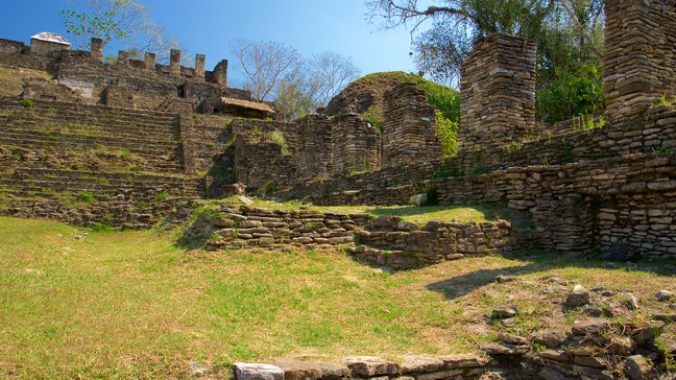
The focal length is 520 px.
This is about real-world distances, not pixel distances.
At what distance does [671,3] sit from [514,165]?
456 cm

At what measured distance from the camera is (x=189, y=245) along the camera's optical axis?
9806 mm

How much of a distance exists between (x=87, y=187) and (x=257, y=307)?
14639 millimetres

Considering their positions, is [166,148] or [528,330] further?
[166,148]

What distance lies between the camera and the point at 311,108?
46732mm

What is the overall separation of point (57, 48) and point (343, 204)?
3717 cm

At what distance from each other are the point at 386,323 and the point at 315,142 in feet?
47.2

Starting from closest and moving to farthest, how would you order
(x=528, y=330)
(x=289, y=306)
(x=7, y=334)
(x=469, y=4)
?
(x=7, y=334) < (x=528, y=330) < (x=289, y=306) < (x=469, y=4)

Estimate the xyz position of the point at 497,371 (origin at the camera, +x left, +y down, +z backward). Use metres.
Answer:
(-1.62, 1.85, -5.15)

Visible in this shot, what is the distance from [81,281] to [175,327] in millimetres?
2755

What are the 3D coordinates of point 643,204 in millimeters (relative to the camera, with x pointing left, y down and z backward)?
(-4798, 226, -7981)

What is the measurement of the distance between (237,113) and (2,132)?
15.2m

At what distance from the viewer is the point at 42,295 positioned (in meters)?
5.97

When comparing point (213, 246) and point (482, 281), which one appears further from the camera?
point (213, 246)

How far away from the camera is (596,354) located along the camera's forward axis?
15.1ft

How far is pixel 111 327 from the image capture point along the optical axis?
4.87 meters

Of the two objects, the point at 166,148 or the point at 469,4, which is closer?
the point at 166,148

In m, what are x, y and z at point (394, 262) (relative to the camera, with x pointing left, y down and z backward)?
(-0.99, 1.26, -8.93)

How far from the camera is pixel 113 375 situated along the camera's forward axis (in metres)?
3.87

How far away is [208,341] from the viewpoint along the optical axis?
15.6 feet

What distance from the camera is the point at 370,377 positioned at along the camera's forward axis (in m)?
4.56

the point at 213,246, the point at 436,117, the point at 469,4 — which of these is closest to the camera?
the point at 213,246

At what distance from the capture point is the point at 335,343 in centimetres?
535
